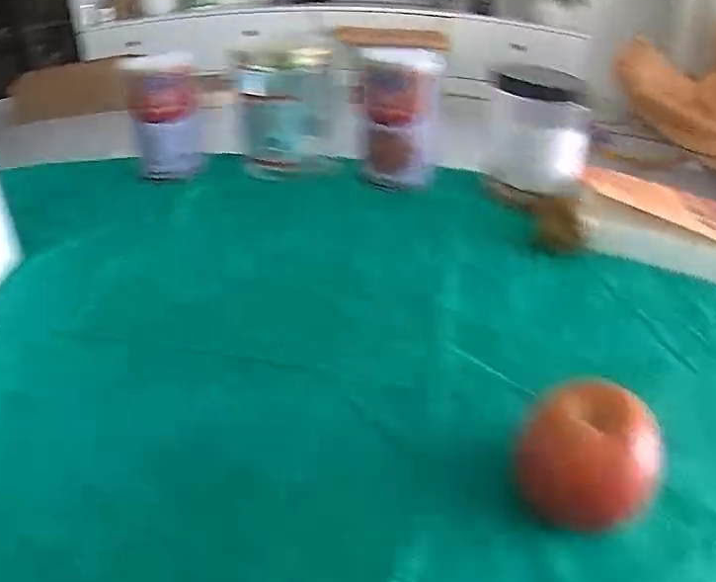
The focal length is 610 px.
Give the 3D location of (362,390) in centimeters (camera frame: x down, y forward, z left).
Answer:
(5.2, 31.7, -0.3)

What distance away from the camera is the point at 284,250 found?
1.444 feet

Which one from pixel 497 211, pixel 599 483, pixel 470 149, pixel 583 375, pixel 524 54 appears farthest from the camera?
pixel 524 54

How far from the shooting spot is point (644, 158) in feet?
6.989

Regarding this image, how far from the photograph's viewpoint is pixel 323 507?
25.4 centimetres

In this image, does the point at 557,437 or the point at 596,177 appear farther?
the point at 596,177

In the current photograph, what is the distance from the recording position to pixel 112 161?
0.610m

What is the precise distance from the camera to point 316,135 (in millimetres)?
537

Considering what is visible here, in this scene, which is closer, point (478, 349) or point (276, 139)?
point (478, 349)

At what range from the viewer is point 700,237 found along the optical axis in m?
0.451

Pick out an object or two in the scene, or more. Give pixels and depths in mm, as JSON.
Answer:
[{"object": "red apple", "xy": [587, 456], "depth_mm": 224}, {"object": "small green-brown fruit", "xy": [560, 222], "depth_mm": 440}]

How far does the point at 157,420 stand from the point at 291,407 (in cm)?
7.0

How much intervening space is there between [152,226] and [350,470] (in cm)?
29.3

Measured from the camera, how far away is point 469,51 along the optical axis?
257.9cm

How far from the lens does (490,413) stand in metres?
0.308

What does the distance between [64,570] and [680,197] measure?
57.5 centimetres

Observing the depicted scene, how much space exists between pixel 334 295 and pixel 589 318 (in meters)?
0.169

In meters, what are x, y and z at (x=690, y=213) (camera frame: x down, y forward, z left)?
(-0.088, 0.487, -0.296)
